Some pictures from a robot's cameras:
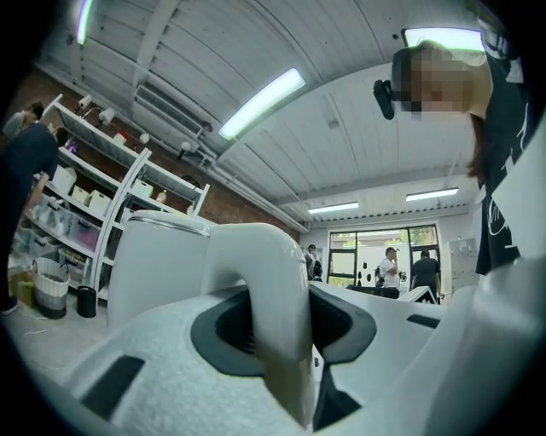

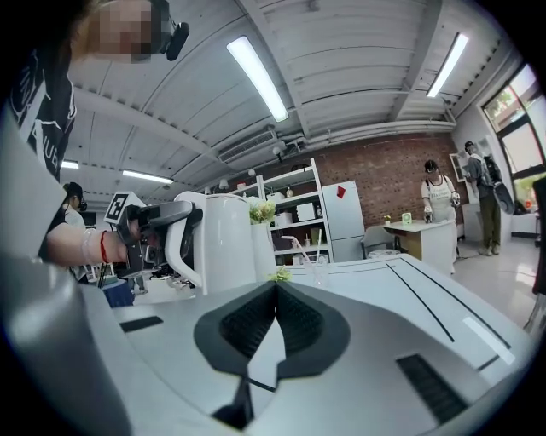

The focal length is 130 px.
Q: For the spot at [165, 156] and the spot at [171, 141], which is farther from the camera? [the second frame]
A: The spot at [165, 156].
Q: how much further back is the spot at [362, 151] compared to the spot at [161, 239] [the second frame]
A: About 194 cm.
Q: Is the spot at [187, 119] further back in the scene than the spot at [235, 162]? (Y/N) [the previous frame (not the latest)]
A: N.
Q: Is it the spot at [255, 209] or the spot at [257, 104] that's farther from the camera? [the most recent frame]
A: The spot at [257, 104].
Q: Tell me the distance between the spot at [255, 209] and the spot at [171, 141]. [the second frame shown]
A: About 266 cm.
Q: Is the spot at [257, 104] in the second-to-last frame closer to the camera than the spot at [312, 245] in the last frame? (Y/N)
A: Y.
